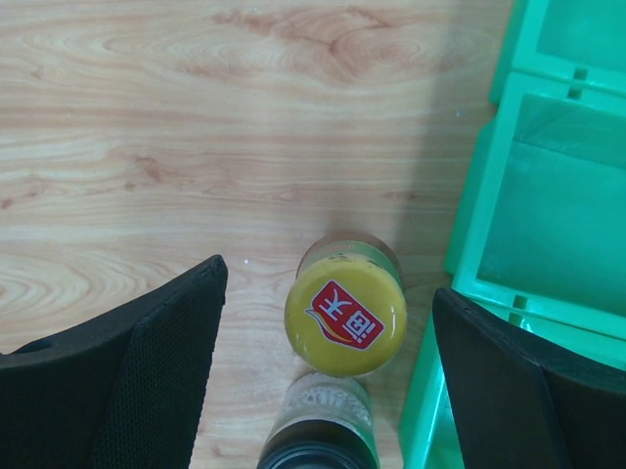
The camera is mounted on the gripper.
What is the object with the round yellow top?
a bottle or jar with a yellow cap

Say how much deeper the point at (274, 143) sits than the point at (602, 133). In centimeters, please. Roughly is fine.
7

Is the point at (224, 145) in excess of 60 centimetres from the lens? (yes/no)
no

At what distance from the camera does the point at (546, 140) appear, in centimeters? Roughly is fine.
27

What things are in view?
two bottles, green plastic bins, wood-look surface, black gripper fingers

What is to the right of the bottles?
green plastic bins

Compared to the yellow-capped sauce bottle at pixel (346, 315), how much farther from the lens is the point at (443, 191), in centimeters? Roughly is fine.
18

